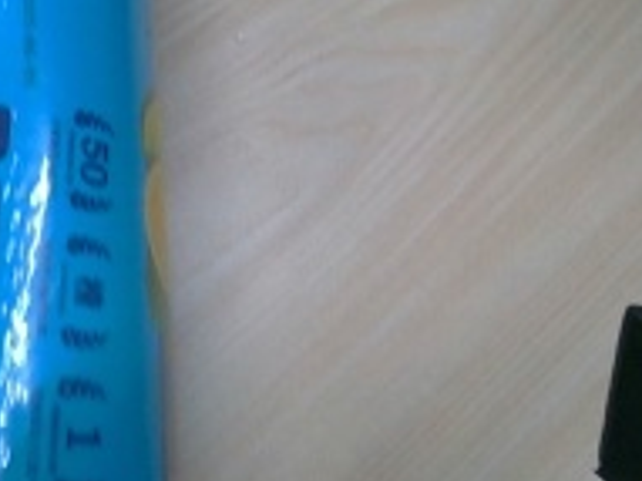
Query: Measure the straight-line distance from the spot at pixel <388, 368> to the spot at pixel <522, 190>.
Options: 2.0 inches | 2.8 inches | 4.0 inches | 5.7 inches
Result: 2.8 inches
Query: Along the viewing direction, how far away is the spot at pixel <495, 260>?
Options: 8.6 inches | 17.0 inches
Result: 8.6 inches
Query: depth of the spot at pixel <284, 166>
Options: 41.5 inches | 24.3 inches | 14.3 inches | 8.4 inches
Result: 8.4 inches
